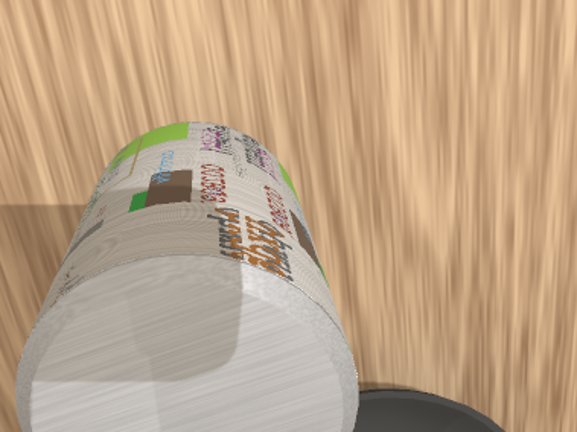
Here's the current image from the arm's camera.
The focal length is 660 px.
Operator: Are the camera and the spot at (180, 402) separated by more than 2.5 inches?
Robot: yes
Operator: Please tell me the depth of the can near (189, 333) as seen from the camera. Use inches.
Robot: 5.0
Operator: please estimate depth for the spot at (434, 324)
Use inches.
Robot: 10.4
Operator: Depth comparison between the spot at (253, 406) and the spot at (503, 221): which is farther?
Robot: spot at (503, 221)
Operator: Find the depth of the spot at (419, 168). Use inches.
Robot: 9.4
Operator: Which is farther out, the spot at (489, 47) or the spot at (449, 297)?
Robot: spot at (449, 297)
